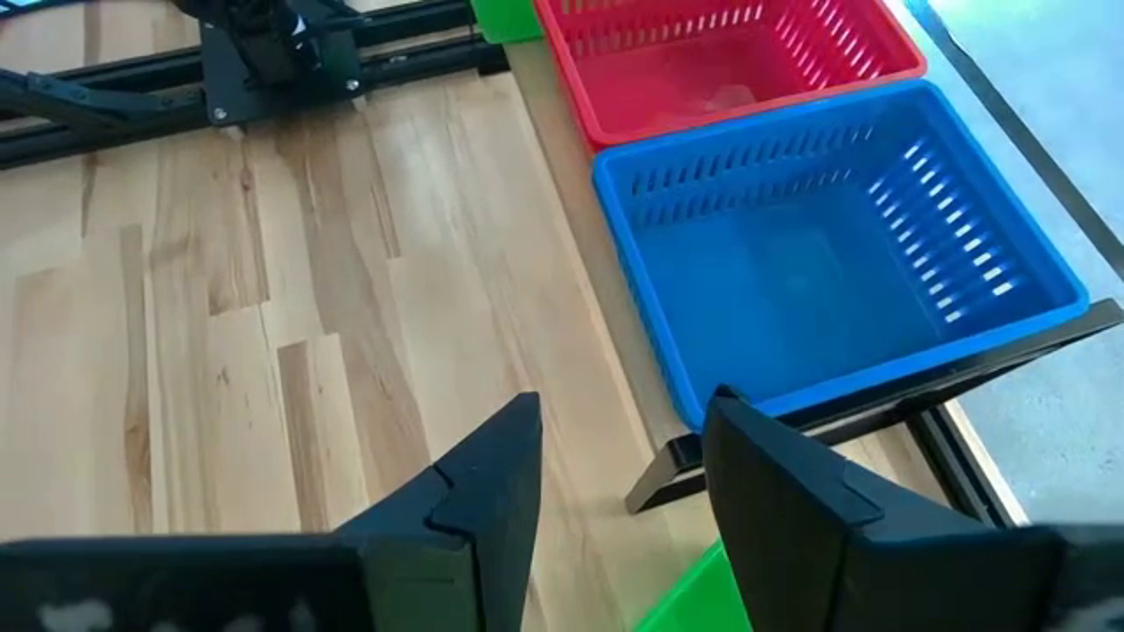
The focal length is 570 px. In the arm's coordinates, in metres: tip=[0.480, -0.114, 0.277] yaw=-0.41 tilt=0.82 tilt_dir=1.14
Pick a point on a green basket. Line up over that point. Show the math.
Green basket: pixel (699, 606)
Spot straight below the gripper: (586, 542)
Error right in the image ≈ 0.070 m
Error up in the image ≈ -0.037 m
Image right, in the arm's axes = (cos(yaw), sin(yaw)) = (cos(-0.41), sin(-0.41)) = (0.917, -0.399)
Image up, in the arm's axes = (-sin(yaw), cos(yaw)) = (0.399, 0.917)
Move = error right × image right + error up × image up = 0.070 × (0.917, -0.399) + (-0.037) × (0.399, 0.917) = (0.049, -0.062) m
Goal = tip + move = (0.480, -0.114) + (0.049, -0.062) = (0.529, -0.176) m
Distance to move = √(0.049² + (-0.062)²) = 0.079 m
Lined up before the move (within 0.02 m)? 0.079 ≥ 0.02, so no
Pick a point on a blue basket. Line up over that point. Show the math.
Blue basket: pixel (840, 260)
Spot straight below the gripper: (586, 542)
Error right in the image ≈ 0.185 m
Error up in the image ≈ 0.187 m
Image right, in the arm's axes = (cos(yaw), sin(yaw)) = (cos(-0.41), sin(-0.41)) = (0.917, -0.399)
Image up, in the arm's axes = (-sin(yaw), cos(yaw)) = (0.399, 0.917)
Move = error right × image right + error up × image up = 0.185 × (0.917, -0.399) + 0.187 × (0.399, 0.917) = (0.244, 0.098) m
Goal = tip + move = (0.480, -0.114) + (0.244, 0.098) = (0.724, -0.016) m
Distance to move = √(0.244² + 0.098²) = 0.263 m
Lined up before the move (within 0.02 m)? 0.263 ≥ 0.02, so no
